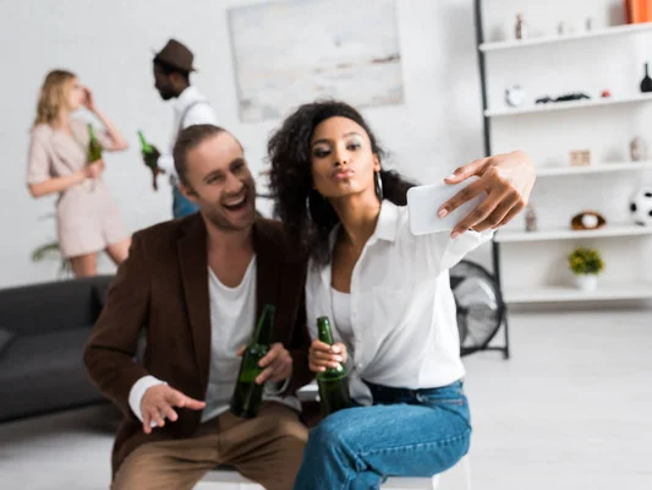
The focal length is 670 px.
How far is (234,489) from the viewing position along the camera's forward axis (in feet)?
7.29

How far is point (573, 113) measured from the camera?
163 inches

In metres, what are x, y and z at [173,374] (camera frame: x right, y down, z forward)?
(-0.38, 0.32, 1.66)

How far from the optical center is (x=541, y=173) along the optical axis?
386 cm

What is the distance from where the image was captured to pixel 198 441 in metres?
1.63

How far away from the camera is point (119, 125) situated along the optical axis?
16.1 ft

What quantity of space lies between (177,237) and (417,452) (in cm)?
82

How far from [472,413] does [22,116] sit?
4.15 metres

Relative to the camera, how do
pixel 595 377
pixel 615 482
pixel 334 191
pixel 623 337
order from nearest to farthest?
pixel 334 191 < pixel 615 482 < pixel 595 377 < pixel 623 337

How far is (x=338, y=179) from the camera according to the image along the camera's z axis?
150 centimetres

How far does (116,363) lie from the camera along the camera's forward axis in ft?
5.34

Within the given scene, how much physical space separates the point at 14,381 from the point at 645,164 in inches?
134

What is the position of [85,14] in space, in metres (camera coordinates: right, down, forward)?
(-1.76, -1.68, 4.86)

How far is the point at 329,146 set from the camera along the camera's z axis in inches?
60.7

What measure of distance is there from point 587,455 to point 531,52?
2.72 metres

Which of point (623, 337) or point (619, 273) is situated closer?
point (623, 337)

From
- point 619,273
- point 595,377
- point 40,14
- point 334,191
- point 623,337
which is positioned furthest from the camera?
point 40,14

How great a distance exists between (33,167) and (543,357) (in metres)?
3.39

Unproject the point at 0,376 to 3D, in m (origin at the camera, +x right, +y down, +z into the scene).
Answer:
(-1.36, 0.55, 2.80)

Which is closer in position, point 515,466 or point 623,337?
point 515,466

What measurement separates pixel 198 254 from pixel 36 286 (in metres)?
2.27

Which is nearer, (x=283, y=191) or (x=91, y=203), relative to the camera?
(x=283, y=191)

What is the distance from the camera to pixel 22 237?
17.1 feet
